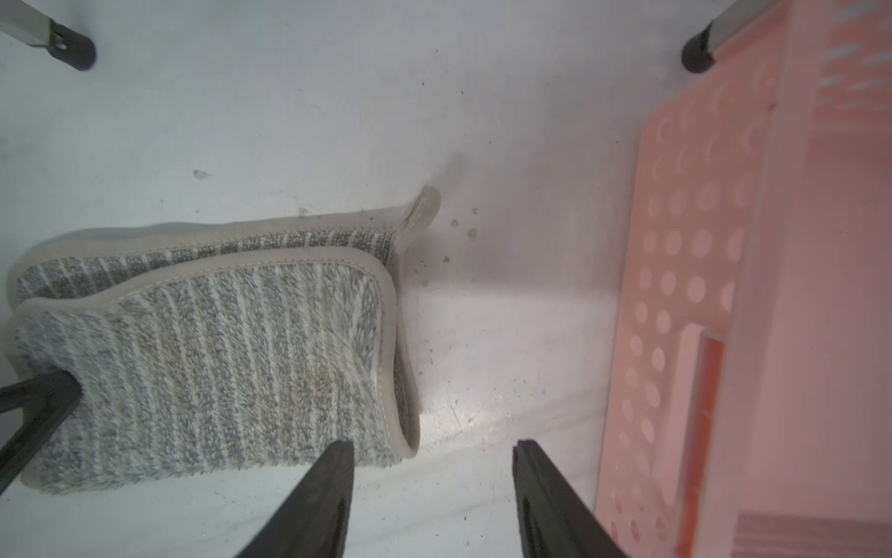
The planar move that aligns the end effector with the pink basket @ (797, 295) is 7.3 inches right and 0.4 inches up.
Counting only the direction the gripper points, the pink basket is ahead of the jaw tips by 3.1 inches.
